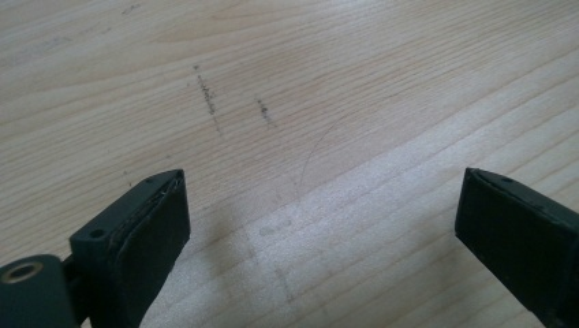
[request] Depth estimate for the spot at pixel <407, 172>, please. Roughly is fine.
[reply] The photo places the spot at pixel <407, 172> at a depth of 115 mm.
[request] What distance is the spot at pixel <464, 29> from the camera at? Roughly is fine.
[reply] The distance from the camera to the spot at pixel <464, 29> is 138 mm.
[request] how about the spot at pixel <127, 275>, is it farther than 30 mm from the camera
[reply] yes
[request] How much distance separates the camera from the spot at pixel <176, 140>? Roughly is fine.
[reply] Looking through the camera, the spot at pixel <176, 140> is about 128 mm away.
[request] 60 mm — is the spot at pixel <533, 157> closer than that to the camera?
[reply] no
